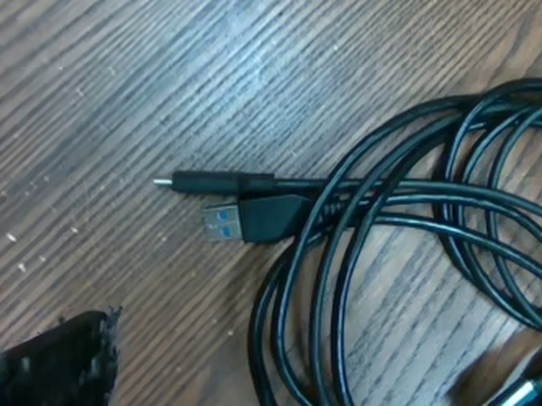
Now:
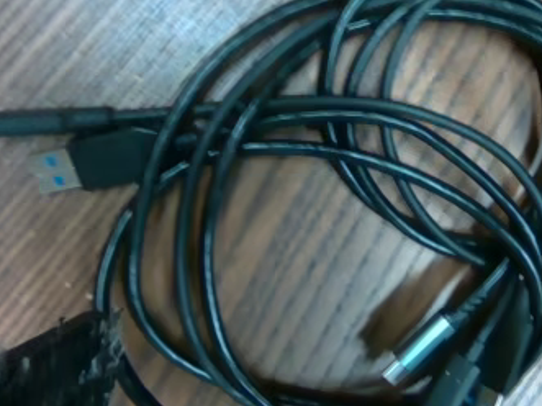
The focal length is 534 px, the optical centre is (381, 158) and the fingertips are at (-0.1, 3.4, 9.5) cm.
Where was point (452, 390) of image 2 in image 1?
out of view
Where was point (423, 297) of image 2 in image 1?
[505, 363]
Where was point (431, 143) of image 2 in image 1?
[526, 225]
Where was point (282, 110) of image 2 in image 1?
[407, 190]
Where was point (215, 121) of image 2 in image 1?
[357, 195]
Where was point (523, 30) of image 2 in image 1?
out of view
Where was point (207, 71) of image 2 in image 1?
[355, 154]
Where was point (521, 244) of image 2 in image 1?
out of view
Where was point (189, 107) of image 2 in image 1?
[337, 182]
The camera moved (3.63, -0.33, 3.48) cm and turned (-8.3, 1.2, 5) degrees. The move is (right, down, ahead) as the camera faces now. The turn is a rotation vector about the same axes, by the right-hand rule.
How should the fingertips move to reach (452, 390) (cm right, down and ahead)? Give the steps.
Match in image 1: out of view, so can't triangulate
Depth by eye ≈ 16.9 cm
Right of the camera = (x - centre x) · depth / focal length = (452 - 381) · 16.9 / 534 = 2.2 cm
Down from the camera = (y - centre y) · depth / focal length = (390 - 158) · 16.9 / 534 = 7.3 cm
Offset = (right, down, depth) - fingertips = (2.2, 7.3, 16.9) - (-0.1, 3.4, 9.5) = (2.3, 3.9, 7.4) cm
Would closing now pinch that exact spot? no
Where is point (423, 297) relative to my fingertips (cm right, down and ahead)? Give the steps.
Match in image 1: (505, 363)
Lens distortion: small
With the camera's turn undone = (505, 363) rotated by (8.3, -1.2, -5) degrees = (502, 267)
Shift in x = 502 - 423 = 79 px
Pixels from centre = 502 - 381 = 121 px
Depth = (focal length · move right - pixels from centre · move ahead) / shift = (534 · 3.63 - 121 · 3.48) / 79 = (1938.42 - 421.08) / 79 = 1517.34 / 79 = 19.2 cm
Right of the camera = (x - centre x) · depth / focal length = (423 - 381) · 19.2 / 534 = 1.5 cm
Down from the camera = (y - centre y) · depth / focal length = (297 - 158) · 19.2 / 534 = 5.0 cm
Offset = (right, down, depth) - fingertips = (1.5, 5.0, 19.2) - (-0.1, 3.4, 9.5) = (1.6, 1.6, 9.7) cm
Would closing now pinch that exact spot? no
